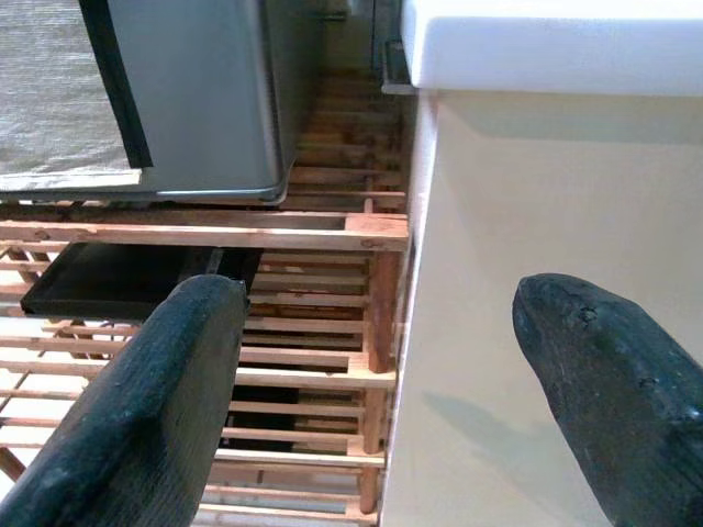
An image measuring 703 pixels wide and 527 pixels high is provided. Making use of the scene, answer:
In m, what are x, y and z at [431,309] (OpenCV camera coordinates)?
(0.063, 0.040, 0.340)

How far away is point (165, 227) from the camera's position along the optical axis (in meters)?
0.353

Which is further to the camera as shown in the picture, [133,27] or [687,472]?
[133,27]

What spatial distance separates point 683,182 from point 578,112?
0.268ft

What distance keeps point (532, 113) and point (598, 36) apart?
1.75 inches

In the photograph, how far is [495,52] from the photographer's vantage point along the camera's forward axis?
204 mm

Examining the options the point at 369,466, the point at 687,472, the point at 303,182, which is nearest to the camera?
the point at 687,472

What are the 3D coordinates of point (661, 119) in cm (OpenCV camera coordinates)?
(16.0, -7.1, 22.4)

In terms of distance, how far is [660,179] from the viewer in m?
0.248

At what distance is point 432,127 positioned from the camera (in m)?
0.246

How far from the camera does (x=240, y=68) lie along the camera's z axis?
0.987ft

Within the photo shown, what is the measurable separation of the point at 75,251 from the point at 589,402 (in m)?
0.618

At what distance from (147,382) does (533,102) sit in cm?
22.7

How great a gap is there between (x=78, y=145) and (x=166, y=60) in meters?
0.098

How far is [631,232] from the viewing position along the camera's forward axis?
0.273 meters

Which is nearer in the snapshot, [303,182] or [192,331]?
[192,331]

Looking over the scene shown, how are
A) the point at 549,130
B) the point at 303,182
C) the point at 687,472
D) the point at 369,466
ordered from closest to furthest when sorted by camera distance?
the point at 687,472
the point at 549,130
the point at 303,182
the point at 369,466

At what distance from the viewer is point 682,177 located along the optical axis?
0.246m

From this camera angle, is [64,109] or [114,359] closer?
[114,359]

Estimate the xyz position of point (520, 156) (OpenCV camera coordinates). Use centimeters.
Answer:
(9.7, -5.7, 24.9)

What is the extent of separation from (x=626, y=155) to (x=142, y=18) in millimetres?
301

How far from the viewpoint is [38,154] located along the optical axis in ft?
1.085

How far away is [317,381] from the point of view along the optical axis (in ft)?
1.588
